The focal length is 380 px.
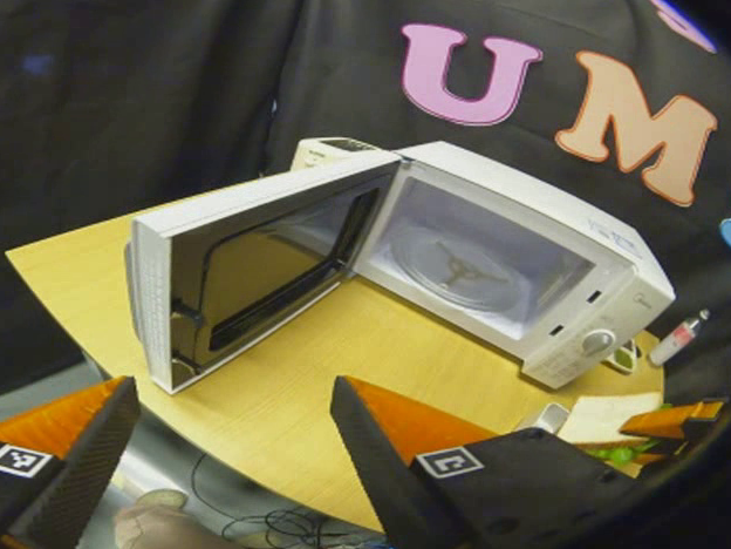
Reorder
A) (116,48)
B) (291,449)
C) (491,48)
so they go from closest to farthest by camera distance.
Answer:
(291,449) < (116,48) < (491,48)

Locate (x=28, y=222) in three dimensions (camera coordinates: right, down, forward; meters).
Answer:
(-0.629, -0.109, 0.491)

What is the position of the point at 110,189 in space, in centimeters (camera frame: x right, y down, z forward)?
(-52.1, -20.4, 62.8)

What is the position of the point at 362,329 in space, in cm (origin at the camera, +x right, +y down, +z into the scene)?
(-0.2, 8.2, 49.8)

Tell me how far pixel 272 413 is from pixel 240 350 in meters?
0.09

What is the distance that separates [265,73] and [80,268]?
72.6 centimetres

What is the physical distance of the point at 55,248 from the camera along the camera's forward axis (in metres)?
0.42

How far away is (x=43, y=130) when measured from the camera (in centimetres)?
42.3

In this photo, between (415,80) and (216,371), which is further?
(415,80)

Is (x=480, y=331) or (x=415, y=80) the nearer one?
(x=480, y=331)

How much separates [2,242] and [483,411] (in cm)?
87.0

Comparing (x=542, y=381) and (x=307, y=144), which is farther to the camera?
(x=307, y=144)

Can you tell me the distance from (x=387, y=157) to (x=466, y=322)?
277 millimetres

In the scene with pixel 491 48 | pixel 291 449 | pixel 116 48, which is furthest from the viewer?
pixel 491 48

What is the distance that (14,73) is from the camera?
1.009 feet

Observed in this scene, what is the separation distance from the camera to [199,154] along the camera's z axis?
79.4 centimetres

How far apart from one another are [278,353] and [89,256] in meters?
0.33

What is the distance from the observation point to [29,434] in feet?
0.21

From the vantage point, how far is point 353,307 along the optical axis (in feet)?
1.73

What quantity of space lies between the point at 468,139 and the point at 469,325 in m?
0.51

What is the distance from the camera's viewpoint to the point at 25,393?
2.189ft

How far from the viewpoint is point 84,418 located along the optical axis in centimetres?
8.3

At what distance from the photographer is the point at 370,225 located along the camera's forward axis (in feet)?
1.68
